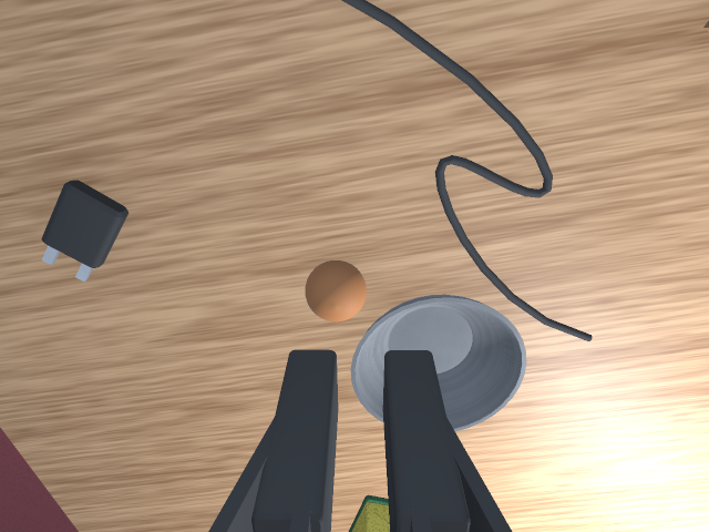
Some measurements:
Q: Distance of the bowl at (459, 349) from the lens?
A: 32.7 cm B: 56.8 cm
A: A
Q: What depth would a depth sensor at the camera report for the plug at (83, 226)?
A: 2.9 cm B: 26.9 cm C: 6.1 cm D: 12.8 cm
A: B
Q: What is the distance between the camera and the ball at (336, 290)?
A: 81.0 cm B: 26.5 cm C: 141.7 cm D: 46.3 cm
A: B
Q: Estimate the true distance between the ball at (336, 290) and the plug at (83, 226).
A: 28.7 cm B: 16.0 cm
A: B
Q: If I'm looking through this camera, how far away is pixel (253, 358)?
A: 234.5 cm B: 64.1 cm C: 122.6 cm D: 33.5 cm
A: D
